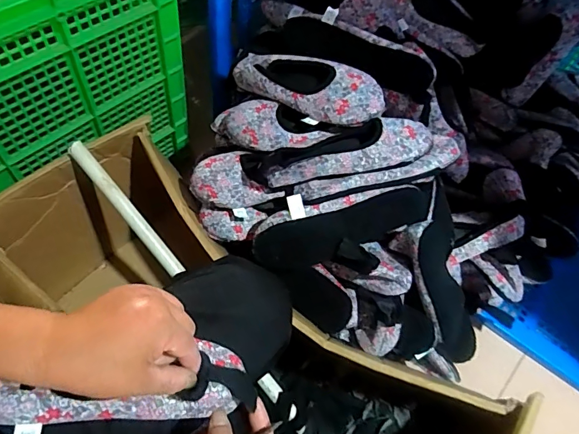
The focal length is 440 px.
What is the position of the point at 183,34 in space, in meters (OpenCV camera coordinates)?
(-0.330, -0.570, 1.314)

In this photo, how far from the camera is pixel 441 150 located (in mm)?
681

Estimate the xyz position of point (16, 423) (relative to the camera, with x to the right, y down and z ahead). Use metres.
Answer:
(-0.229, 0.173, 0.358)

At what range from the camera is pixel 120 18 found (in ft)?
2.072

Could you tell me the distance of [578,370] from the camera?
2.979ft

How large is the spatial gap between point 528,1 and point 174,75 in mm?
749

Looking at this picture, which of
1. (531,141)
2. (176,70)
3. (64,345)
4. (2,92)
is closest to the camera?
(64,345)

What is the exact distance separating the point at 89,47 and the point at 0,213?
11.14 inches

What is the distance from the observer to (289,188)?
0.648 metres

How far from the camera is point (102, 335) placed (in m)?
0.315

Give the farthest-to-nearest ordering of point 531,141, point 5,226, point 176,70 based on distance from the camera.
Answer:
point 531,141 > point 176,70 > point 5,226

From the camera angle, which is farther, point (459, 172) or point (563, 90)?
point (563, 90)

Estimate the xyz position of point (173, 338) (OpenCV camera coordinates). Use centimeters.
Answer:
(-9.0, 9.3, 33.5)

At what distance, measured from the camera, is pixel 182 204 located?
67.9 centimetres

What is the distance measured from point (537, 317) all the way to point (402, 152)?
0.549 metres

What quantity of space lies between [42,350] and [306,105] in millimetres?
504

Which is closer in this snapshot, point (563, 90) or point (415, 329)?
point (415, 329)

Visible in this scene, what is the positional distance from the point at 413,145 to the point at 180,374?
0.451 m

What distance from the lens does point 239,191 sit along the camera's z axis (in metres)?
0.665

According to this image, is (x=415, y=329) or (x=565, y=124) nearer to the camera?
(x=415, y=329)

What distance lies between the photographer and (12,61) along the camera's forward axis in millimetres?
553

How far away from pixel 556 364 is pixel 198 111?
0.985 metres

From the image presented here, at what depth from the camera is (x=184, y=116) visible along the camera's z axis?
0.911 meters
